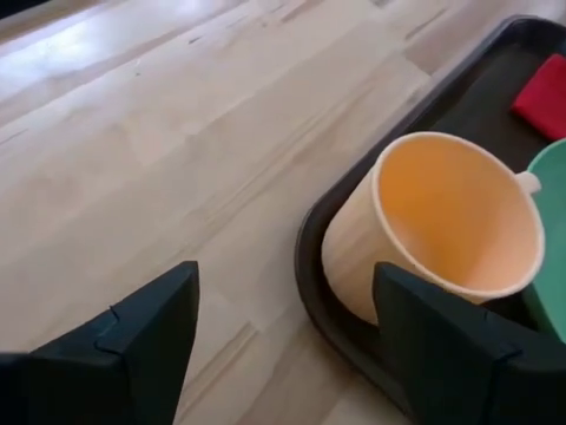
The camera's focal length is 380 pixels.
1. Should a stitched panorama frame go on the left or right edge to reveal more space on the side of the gripper opposite the cup?
left
2. As the camera sees it, are both 'the gripper isn't left of the cup' and 'the cup isn't right of the gripper' true?
no
